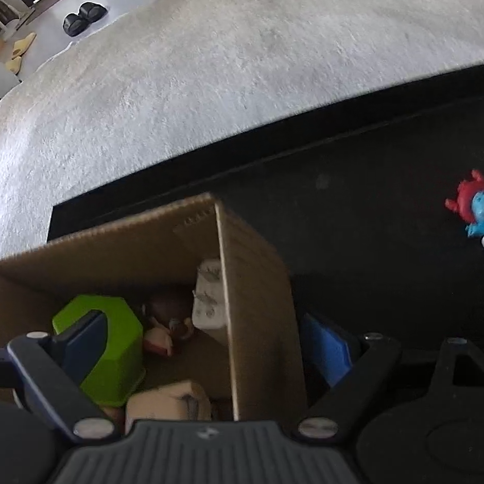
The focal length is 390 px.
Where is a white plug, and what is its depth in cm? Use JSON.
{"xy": [209, 304], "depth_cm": 18.2}
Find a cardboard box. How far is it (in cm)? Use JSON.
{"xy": [253, 293], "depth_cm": 15.0}
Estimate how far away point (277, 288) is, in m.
0.18
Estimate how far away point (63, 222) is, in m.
0.31
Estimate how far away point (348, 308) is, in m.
0.20
